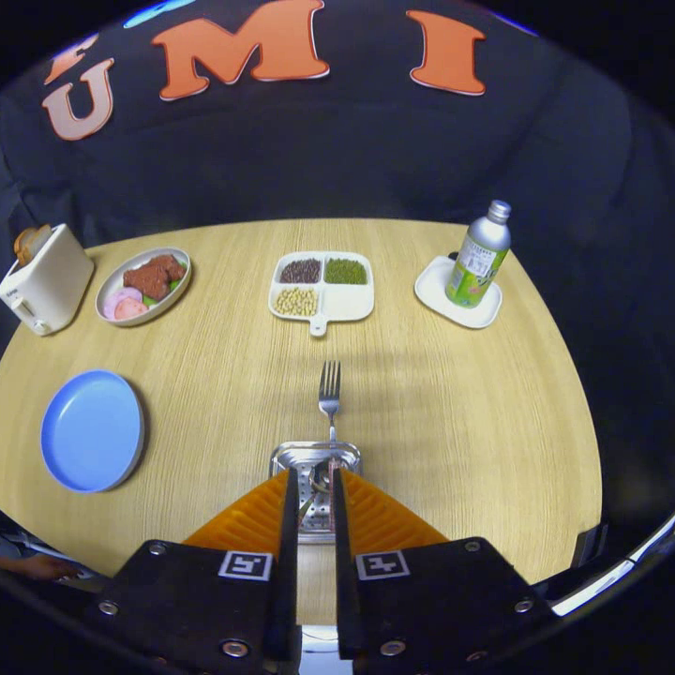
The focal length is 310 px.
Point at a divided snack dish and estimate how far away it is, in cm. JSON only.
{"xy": [343, 298], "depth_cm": 45.3}
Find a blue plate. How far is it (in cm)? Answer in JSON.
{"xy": [94, 432], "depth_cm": 35.1}
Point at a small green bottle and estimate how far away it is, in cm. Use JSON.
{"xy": [485, 242], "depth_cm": 32.6}
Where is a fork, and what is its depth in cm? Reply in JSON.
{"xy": [331, 371], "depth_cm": 39.5}
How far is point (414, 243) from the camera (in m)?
0.55
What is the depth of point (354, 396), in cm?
37.5
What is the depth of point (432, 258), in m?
0.52
